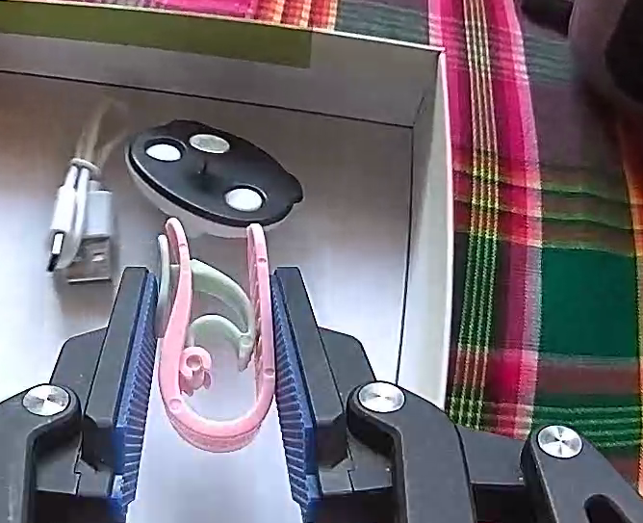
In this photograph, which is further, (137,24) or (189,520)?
(137,24)

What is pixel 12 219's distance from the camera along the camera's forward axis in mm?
156

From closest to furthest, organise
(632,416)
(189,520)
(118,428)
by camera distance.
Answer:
1. (118,428)
2. (189,520)
3. (632,416)

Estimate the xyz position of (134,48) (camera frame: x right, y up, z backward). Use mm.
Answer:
(-56, 64, -164)

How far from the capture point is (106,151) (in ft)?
0.543

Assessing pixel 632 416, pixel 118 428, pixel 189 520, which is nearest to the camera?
pixel 118 428

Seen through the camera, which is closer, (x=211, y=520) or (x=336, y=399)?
(x=336, y=399)

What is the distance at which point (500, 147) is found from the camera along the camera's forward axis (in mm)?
189

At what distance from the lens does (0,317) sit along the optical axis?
0.144 m

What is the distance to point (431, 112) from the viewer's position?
0.528 ft

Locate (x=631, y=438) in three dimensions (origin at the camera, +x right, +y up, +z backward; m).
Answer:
(0.091, -0.055, -0.150)

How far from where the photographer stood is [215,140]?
0.160 metres

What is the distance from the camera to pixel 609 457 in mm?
147

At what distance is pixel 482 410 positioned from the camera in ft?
0.497

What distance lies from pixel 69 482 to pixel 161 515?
0.069 meters

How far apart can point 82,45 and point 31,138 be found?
0.034m

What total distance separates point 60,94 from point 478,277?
144mm

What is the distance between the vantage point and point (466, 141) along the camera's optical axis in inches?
7.39

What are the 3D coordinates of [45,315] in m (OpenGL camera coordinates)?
(-0.072, -0.017, -0.146)

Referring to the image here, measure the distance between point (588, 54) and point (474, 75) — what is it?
1.72 inches

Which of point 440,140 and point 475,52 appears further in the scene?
point 475,52

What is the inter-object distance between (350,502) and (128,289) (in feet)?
0.191

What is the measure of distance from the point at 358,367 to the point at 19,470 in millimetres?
53
